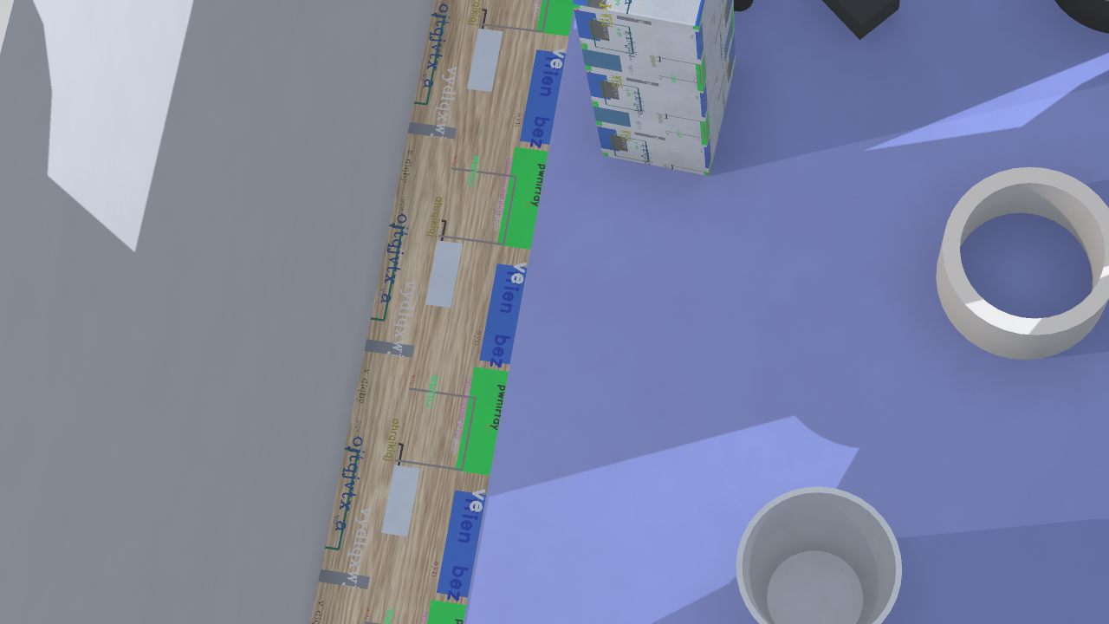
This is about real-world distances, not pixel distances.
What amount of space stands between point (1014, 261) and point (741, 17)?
8.35 inches

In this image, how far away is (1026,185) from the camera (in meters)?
1.182

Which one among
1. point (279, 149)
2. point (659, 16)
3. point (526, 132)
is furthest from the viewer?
point (526, 132)

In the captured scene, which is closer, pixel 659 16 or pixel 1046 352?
pixel 659 16

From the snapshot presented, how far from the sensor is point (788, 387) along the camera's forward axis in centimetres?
120.7

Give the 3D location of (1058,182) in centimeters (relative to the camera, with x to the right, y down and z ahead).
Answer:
(27.0, -6.9, 117.7)

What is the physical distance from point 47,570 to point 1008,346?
59.2cm

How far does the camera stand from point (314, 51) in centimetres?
179.4

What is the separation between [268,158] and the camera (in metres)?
1.699

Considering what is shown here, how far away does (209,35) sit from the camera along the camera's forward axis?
1.512 metres

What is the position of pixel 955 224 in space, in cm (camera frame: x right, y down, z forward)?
(21.4, -4.7, 117.5)

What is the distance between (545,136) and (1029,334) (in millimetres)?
1067

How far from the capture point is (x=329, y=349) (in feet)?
6.507

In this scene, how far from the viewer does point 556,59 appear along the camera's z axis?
2.195 m

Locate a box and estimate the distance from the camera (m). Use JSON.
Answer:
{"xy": [658, 77], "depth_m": 1.124}

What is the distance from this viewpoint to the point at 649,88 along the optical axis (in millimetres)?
1142

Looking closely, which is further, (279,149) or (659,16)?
(279,149)

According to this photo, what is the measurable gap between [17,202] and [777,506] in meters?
0.453
